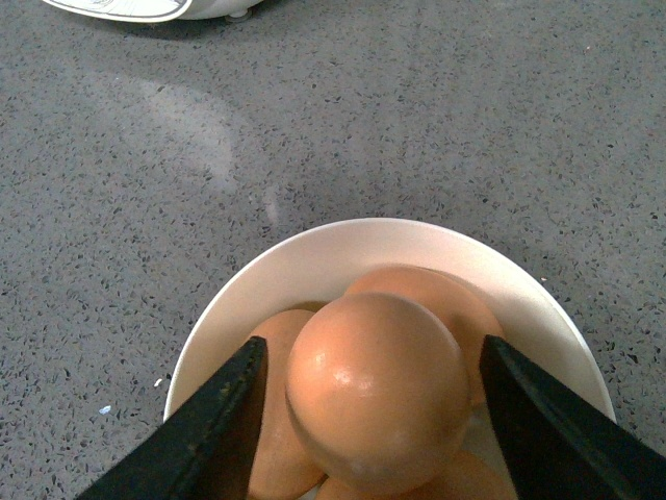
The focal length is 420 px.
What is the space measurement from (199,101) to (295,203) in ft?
0.322

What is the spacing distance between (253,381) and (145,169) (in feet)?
0.569

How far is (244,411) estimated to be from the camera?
0.265 ft

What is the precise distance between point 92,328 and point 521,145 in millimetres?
217

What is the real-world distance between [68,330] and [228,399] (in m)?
0.140

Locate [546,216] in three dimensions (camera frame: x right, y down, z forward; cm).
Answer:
(9.5, -1.7, 18.3)

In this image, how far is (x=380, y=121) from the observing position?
0.722 feet

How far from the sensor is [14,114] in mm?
252

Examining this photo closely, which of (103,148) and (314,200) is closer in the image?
(314,200)

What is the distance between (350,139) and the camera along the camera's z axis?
8.49 inches

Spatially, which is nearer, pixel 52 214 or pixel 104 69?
pixel 52 214

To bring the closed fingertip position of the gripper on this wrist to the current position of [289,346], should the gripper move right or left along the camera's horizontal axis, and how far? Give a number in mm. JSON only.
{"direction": "left", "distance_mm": 21}

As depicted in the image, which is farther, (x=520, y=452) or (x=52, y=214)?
(x=52, y=214)

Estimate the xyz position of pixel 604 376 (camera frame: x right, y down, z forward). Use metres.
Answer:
(0.098, 0.044, 0.149)

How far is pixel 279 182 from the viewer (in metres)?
0.206

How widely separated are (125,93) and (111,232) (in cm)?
10.4

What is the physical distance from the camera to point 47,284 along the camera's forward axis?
0.190m

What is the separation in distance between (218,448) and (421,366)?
38 mm

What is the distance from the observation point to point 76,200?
21.3 cm

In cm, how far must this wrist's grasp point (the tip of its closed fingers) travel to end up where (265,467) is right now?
4.5

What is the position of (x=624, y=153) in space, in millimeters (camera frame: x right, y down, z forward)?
(140, -49, 197)

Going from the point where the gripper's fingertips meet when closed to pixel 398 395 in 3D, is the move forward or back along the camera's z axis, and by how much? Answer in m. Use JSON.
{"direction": "back", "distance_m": 0.026}

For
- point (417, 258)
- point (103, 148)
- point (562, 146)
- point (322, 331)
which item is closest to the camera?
point (322, 331)

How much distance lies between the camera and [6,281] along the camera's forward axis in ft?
0.631

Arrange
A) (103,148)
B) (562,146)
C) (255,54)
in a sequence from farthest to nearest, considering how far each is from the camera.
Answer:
(255,54), (103,148), (562,146)

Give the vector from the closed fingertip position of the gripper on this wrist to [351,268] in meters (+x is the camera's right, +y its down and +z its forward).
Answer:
(-0.002, -0.018, 0.037)

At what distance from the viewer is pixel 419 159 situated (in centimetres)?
20.5
